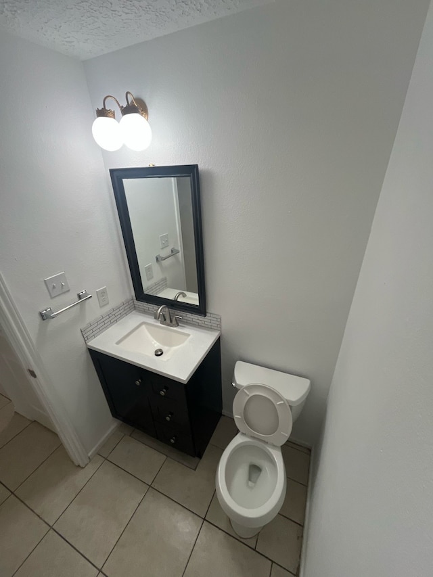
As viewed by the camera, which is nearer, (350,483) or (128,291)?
(350,483)

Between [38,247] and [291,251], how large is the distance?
127 centimetres

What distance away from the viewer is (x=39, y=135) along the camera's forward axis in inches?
42.4

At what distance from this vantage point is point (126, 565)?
3.81 ft

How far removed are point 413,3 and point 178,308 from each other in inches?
63.4

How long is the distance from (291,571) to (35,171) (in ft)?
7.58

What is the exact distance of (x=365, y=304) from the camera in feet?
2.76

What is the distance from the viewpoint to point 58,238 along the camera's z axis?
1224 mm

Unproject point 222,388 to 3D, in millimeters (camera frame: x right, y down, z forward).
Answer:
(45, 776, 1773)

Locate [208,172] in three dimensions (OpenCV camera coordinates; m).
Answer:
(-0.04, -0.58, 1.15)

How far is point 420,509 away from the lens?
12.5 inches

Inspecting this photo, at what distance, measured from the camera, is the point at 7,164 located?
991 millimetres

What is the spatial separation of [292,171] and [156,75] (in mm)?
787

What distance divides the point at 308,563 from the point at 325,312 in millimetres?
1124

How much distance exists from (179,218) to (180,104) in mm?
535

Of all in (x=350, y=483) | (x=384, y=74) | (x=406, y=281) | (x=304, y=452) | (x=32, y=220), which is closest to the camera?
(x=406, y=281)

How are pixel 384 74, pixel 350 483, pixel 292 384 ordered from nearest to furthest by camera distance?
pixel 350 483 < pixel 384 74 < pixel 292 384

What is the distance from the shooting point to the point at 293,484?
1449 mm

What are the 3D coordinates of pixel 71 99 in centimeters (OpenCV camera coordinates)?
(-74, -97, 117)

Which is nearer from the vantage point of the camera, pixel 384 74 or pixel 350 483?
pixel 350 483

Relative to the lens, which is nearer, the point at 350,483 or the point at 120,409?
the point at 350,483

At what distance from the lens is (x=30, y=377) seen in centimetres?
129

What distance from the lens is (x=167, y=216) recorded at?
140 cm
